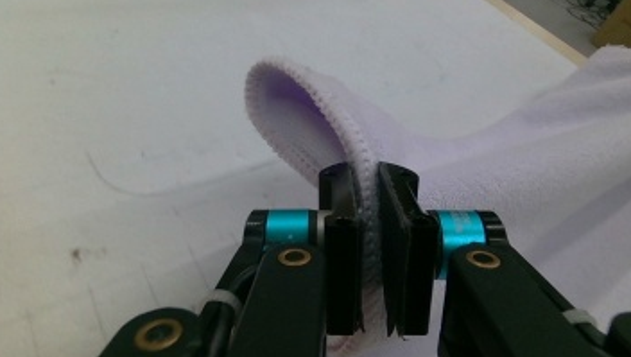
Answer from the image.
Input: camera to the stitched hem at pixel x=354, y=155 distance pls
A. 6.5 cm
B. 2.3 cm
C. 3.9 cm
D. 10.9 cm
Output: D. 10.9 cm
Input: Range to point x=199, y=8?
A. 43.4 cm
B. 30.0 cm
Output: B. 30.0 cm
Input: Find the distance between point x=129, y=196 and the camera.
A. 18.1 cm
B. 26.0 cm
Output: A. 18.1 cm
Input: Distance of point x=33, y=36 from the lens?
A. 23.4 cm
B. 89.8 cm
C. 175.9 cm
D. 45.9 cm
Output: A. 23.4 cm
Input: What's the length of the vector from the stitched hem at pixel x=354, y=155 to point x=8, y=85?
A. 5.5 cm
B. 10.5 cm
C. 20.1 cm
D. 2.9 cm
Output: C. 20.1 cm
Input: How far from the camera would you say point x=219, y=43 is?
A. 27.7 cm
B. 43.9 cm
Output: A. 27.7 cm
Input: What is the distance between the camera and point x=235, y=203?
A. 9.8 cm
B. 37.6 cm
C. 5.0 cm
D. 19.2 cm
Output: D. 19.2 cm
